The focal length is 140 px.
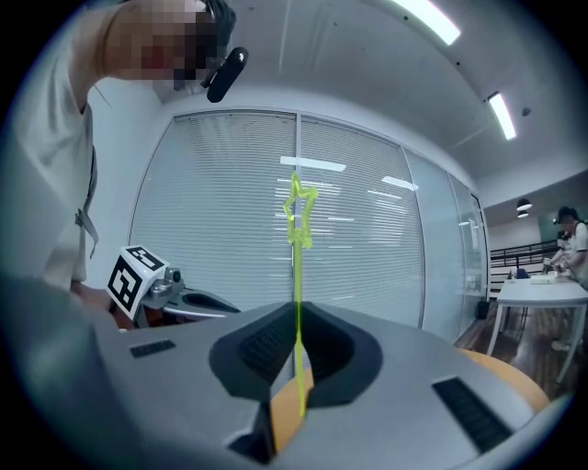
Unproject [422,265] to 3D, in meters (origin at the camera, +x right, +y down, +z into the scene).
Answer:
(1.067, 0.275, 0.922)

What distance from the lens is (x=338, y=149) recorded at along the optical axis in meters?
0.930

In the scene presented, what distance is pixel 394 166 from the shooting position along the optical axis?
1.025m

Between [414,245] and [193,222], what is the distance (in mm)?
1576

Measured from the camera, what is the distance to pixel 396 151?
107.4cm

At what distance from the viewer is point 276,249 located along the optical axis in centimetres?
73.6

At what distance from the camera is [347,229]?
837 millimetres

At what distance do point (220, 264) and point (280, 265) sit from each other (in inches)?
12.75

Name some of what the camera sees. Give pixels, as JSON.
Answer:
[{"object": "star stick", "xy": [299, 274]}]

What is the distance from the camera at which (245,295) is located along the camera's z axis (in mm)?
672

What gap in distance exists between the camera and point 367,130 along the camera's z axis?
1003 millimetres

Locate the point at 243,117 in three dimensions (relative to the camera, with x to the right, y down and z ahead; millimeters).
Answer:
(-402, -874, 831)

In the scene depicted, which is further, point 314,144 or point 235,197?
point 314,144

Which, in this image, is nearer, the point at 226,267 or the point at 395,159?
the point at 226,267

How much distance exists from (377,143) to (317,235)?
1066 mm

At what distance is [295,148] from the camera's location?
85.2 cm

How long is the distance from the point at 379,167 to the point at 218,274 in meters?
1.376
